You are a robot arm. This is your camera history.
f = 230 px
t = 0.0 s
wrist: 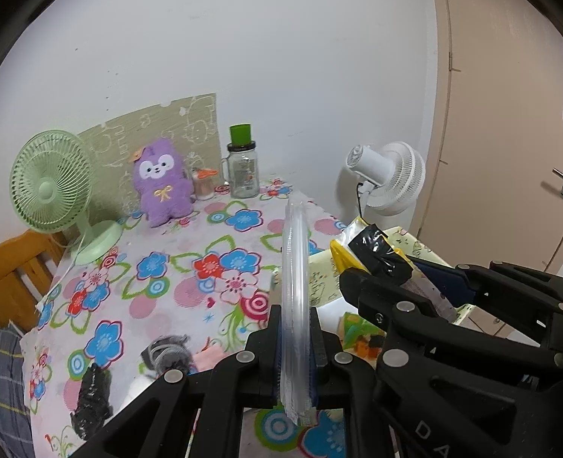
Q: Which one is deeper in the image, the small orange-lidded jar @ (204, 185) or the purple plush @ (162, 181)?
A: The small orange-lidded jar is the farther one.
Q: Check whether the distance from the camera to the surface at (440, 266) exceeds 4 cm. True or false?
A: True
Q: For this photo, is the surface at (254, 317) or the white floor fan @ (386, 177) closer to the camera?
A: The nearer one is the surface at (254, 317).
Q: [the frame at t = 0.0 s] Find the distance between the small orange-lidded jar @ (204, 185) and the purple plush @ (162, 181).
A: About 12.2 cm apart.
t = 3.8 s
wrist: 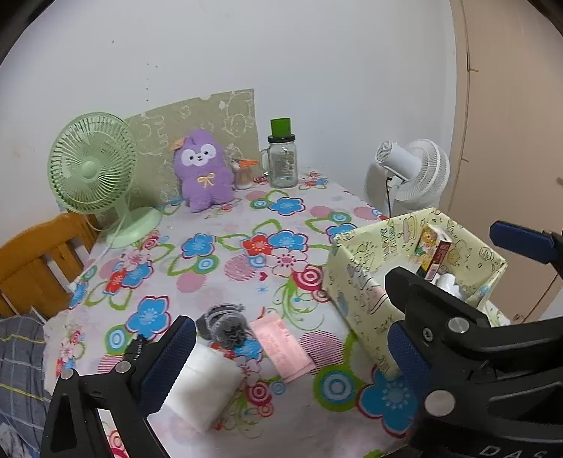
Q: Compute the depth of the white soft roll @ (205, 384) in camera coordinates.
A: Estimated at 19.1 cm.
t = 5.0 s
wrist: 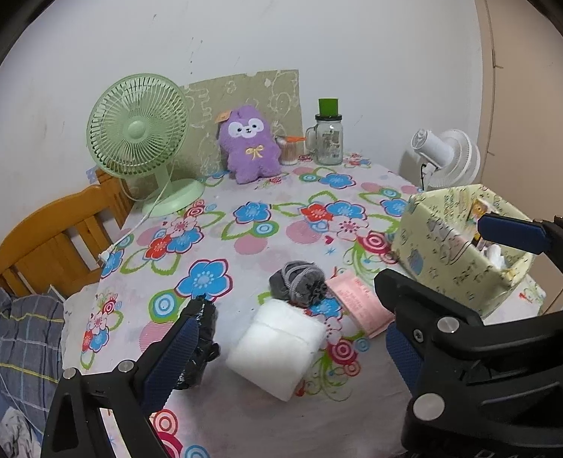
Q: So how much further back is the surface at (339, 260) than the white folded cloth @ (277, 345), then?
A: Around 12.0 cm deeper.
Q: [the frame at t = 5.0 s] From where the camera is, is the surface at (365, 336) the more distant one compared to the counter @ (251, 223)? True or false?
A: False
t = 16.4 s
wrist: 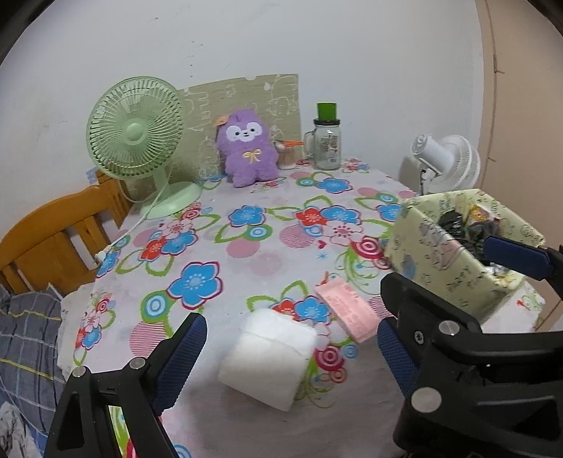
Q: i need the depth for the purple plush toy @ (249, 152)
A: 54.8 cm from the camera.
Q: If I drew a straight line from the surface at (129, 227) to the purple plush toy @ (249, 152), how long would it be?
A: Somewhere around 34.4 cm.
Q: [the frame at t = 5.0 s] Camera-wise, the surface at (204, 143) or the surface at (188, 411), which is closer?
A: The surface at (188, 411), it seems.
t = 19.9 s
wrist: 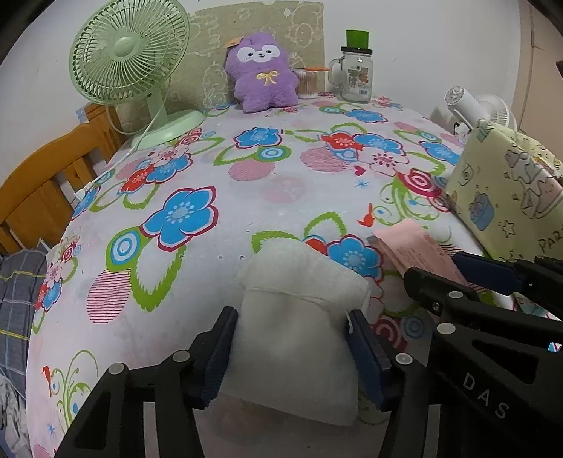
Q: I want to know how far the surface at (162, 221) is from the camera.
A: I'd say 21.2 cm.
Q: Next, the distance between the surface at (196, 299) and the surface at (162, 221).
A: Estimated: 10.6 cm.
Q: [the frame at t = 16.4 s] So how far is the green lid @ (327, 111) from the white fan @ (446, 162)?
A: approx 50.0 cm
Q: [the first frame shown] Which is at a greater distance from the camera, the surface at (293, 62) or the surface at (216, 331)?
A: The farther one is the surface at (293, 62).
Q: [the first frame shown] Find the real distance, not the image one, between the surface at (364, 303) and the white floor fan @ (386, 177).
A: I get 75.5 cm.
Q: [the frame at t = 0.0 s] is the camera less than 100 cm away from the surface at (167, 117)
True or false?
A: True
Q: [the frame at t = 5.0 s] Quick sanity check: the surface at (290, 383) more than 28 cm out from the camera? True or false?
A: False
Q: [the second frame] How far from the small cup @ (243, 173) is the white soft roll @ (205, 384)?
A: Best guess: 53.7 cm.
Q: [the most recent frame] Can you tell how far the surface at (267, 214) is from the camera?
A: Looks like 20.3 cm.
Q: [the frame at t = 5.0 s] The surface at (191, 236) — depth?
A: It's about 40.5 cm away.
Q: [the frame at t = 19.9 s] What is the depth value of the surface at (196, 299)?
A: 14.7 cm from the camera.
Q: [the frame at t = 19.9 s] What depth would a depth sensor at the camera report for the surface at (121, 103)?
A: About 29.0 cm from the camera.
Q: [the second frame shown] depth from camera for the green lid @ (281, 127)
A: The green lid @ (281, 127) sits about 55.5 cm away.
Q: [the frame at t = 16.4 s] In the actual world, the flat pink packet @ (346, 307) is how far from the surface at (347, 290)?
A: I get 2.5 cm.
